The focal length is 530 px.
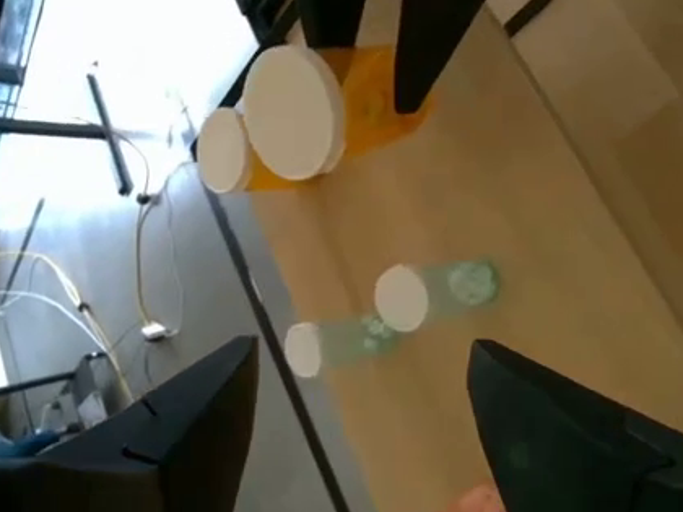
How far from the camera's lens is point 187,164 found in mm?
2064

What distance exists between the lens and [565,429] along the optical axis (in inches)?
2.84

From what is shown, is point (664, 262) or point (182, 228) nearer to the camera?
point (664, 262)

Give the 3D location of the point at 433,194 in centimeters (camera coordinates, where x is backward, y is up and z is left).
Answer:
(-28.2, 3.2, -4.8)

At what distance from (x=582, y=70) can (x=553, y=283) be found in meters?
0.195

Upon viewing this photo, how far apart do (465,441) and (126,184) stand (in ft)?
8.143

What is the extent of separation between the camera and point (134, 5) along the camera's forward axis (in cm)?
232.5

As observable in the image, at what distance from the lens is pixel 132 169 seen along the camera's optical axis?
2423 millimetres

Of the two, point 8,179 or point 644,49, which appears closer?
point 644,49

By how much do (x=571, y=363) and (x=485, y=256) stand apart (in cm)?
6.3

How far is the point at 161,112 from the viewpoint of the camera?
2.190m

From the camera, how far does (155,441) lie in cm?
6.1

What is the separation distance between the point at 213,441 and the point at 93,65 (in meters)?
3.069

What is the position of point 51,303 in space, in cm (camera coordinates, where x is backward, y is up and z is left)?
(-338.5, -31.3, 192.8)

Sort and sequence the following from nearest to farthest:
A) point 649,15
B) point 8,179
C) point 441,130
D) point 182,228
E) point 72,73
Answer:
point 441,130 → point 649,15 → point 182,228 → point 72,73 → point 8,179

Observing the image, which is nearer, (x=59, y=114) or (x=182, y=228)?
(x=182, y=228)

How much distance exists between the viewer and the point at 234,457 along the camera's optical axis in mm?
86

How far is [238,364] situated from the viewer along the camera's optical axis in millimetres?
88

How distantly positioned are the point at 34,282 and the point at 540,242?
13.339 ft

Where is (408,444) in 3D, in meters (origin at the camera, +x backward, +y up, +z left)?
(-0.300, -0.108, -0.038)

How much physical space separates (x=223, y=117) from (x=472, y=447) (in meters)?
0.226

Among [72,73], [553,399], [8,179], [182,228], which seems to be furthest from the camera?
[8,179]

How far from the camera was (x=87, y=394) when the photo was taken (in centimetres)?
272.9
